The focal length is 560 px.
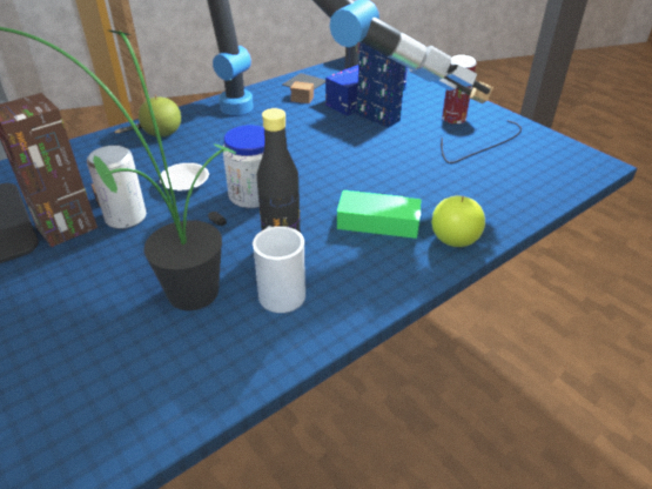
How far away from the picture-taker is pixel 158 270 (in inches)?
28.66

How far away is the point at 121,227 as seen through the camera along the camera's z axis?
917 millimetres

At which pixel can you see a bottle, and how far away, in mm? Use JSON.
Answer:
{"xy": [277, 176], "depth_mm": 773}

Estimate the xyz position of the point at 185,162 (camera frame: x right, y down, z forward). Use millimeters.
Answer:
(-271, -157, 1080)

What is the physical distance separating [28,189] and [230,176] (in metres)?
0.298

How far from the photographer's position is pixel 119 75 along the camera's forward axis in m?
2.310

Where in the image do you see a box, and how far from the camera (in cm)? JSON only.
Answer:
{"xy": [380, 87], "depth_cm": 115.1}

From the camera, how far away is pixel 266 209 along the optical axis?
31.93 inches

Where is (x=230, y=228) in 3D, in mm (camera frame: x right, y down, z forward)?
(-157, -26, 925)

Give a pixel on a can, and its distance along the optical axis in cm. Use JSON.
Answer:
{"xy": [128, 194], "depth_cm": 88.8}

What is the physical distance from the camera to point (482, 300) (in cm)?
210.2

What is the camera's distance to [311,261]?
2.833ft

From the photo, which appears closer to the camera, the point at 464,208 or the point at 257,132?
the point at 464,208

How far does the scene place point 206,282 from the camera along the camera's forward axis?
2.474ft

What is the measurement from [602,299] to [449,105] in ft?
4.314

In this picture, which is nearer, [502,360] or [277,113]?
[277,113]

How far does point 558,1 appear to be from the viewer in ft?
7.654

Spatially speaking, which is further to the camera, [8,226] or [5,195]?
[5,195]

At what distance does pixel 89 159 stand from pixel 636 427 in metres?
1.690

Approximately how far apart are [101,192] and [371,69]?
0.586m
